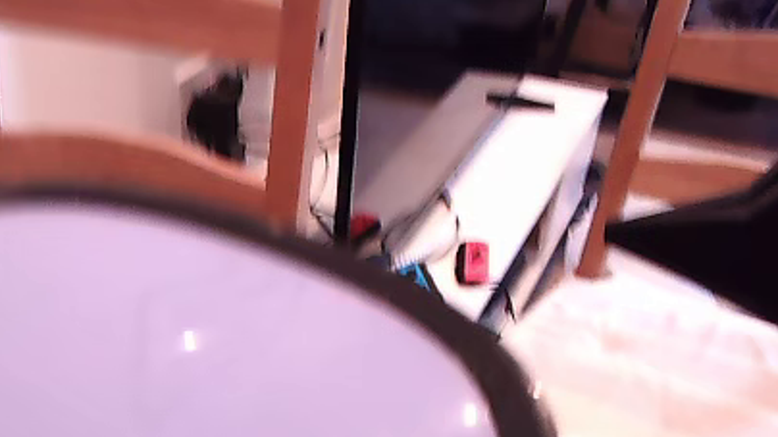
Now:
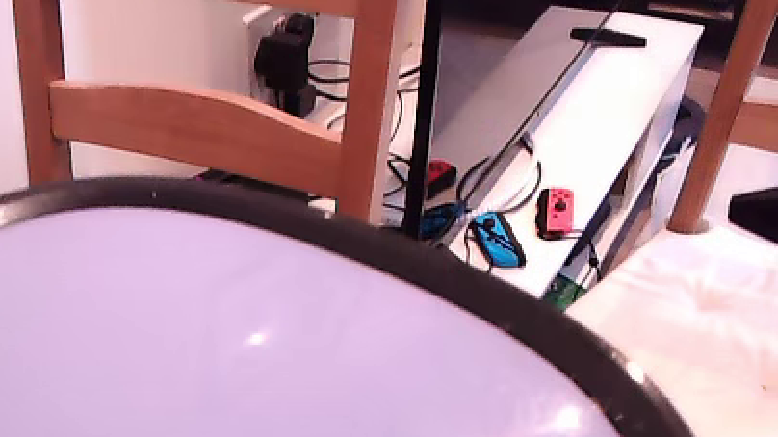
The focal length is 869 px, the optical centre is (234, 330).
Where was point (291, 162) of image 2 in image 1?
[219, 204]
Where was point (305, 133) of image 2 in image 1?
[233, 180]
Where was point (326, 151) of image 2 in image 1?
[252, 196]
